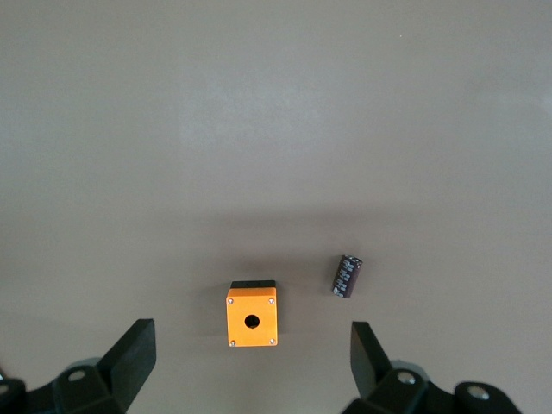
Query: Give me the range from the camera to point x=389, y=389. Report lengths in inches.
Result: 3.9 inches
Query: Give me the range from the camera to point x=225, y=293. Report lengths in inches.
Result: 21.3 inches
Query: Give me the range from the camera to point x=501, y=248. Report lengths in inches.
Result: 21.1 inches
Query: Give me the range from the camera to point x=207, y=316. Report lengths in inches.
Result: 21.5 inches
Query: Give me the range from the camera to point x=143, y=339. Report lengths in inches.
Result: 5.4 inches
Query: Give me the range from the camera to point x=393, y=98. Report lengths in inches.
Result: 19.6 inches
